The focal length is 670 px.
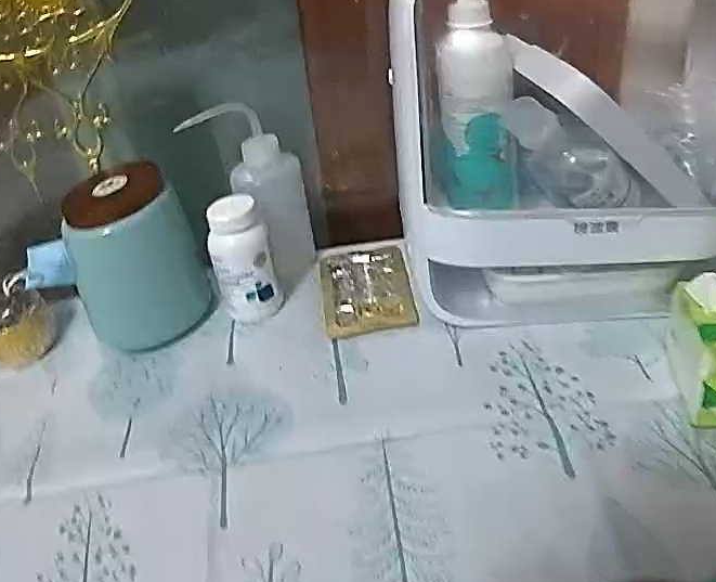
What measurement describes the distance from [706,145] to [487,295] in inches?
8.24

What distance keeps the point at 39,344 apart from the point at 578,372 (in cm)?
47.2

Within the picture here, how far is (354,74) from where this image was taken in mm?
604

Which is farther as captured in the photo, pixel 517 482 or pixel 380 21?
pixel 380 21

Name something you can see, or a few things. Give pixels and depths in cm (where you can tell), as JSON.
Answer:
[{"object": "teal canister", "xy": [140, 261], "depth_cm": 51.2}, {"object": "clear lid", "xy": [577, 129]}, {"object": "white pill bottle", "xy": [243, 261], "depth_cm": 52.9}]

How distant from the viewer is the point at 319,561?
0.370m

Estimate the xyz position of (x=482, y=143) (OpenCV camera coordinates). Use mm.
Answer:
(81, -103, 446)

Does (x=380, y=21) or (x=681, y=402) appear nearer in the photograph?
(x=681, y=402)

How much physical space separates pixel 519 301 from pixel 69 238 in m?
0.359

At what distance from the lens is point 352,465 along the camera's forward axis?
0.426 metres

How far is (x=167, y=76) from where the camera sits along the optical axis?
57.3 centimetres

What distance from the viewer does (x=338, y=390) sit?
48.3 cm

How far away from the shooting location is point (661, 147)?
41.8 centimetres

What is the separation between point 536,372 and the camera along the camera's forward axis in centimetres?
47.3

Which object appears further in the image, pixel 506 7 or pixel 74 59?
pixel 74 59

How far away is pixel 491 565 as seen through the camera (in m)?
0.352

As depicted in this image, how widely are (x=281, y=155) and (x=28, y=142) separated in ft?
0.879

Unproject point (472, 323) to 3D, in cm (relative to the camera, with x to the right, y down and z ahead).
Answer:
(8.9, 2.5, 51.5)
